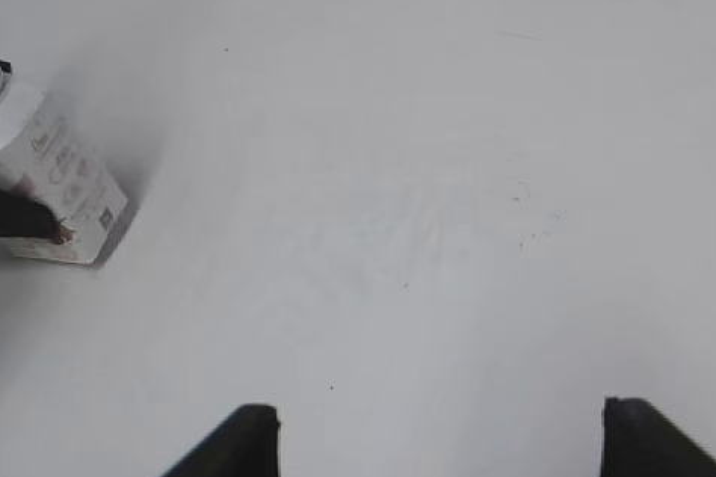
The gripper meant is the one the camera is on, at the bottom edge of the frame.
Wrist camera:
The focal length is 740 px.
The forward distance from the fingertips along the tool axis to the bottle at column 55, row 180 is 30.4 centimeters.
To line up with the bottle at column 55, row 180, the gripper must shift left.
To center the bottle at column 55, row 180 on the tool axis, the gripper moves 20.5 centimeters left and 3.4 centimeters down.
